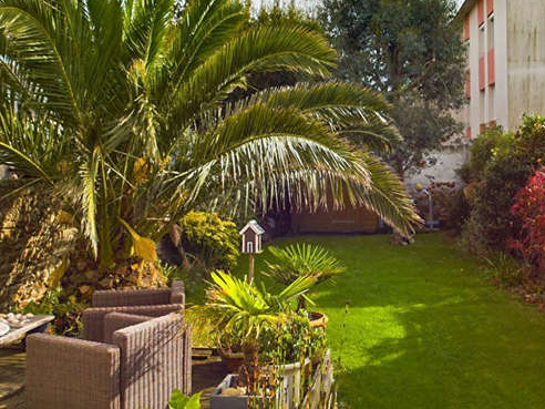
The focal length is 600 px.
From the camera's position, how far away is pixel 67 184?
599 centimetres

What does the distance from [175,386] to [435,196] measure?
460 inches

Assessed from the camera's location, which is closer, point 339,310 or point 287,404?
point 287,404

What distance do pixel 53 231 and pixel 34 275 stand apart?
2.25 ft

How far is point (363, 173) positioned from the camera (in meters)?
6.11

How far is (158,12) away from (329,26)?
9.88 meters

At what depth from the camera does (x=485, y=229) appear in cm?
1047

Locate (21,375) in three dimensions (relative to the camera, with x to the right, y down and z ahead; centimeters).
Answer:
(-226, 153, 583)

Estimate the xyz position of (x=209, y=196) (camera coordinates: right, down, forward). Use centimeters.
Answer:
(-68, -10, 689)

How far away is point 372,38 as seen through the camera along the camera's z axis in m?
15.3

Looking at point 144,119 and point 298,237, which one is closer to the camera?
point 144,119

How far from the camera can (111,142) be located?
628 centimetres

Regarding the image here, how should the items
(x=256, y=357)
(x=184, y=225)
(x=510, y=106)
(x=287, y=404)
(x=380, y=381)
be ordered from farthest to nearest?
(x=510, y=106) → (x=184, y=225) → (x=380, y=381) → (x=256, y=357) → (x=287, y=404)

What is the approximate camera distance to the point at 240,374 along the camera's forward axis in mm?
4871

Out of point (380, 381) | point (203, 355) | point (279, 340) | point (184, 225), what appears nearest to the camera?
point (279, 340)

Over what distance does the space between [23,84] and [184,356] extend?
11.4 ft

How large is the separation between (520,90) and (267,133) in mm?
10817

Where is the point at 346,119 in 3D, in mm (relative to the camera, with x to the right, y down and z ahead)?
(940, -1080, 7414)

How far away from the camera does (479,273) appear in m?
9.99

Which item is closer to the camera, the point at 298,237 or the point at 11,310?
the point at 11,310

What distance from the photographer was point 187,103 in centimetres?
643

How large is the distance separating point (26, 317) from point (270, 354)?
9.50 feet

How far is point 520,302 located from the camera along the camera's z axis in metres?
8.13
